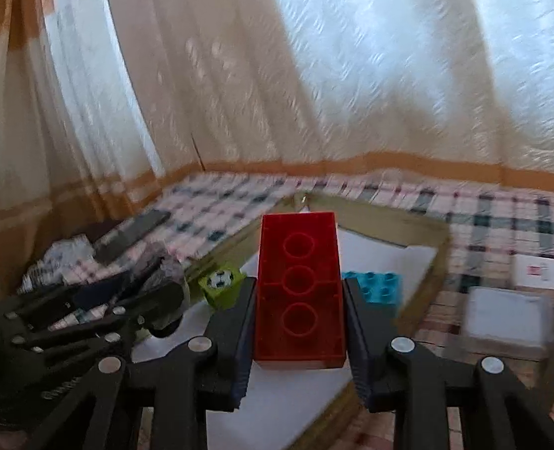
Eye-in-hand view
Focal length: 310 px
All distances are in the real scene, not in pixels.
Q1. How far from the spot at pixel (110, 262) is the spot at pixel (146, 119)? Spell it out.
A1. fourteen inches

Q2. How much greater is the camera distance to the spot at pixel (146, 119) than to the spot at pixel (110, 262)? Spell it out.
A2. seven inches

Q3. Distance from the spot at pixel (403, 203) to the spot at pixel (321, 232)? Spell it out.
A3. twelve inches

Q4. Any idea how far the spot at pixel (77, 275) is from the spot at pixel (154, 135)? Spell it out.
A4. fifteen inches

